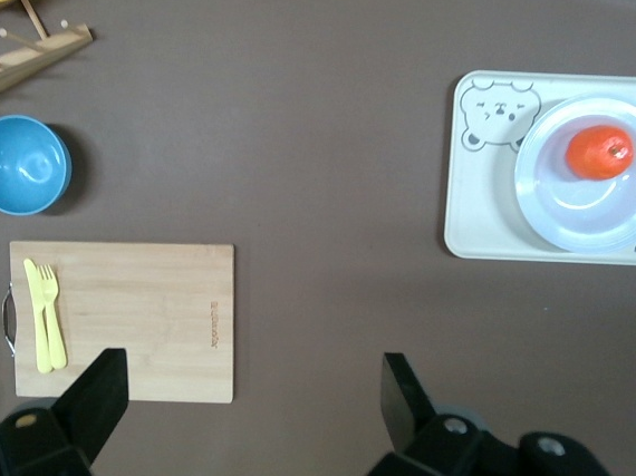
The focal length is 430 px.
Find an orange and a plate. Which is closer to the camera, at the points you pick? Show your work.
Orange: at (599, 153), depth ≈ 55.9 cm
Plate: at (580, 214), depth ≈ 62.1 cm
Depths: 55.9 < 62.1
Closer: orange
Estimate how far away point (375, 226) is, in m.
0.63
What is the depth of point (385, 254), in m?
0.64
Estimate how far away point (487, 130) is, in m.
0.62
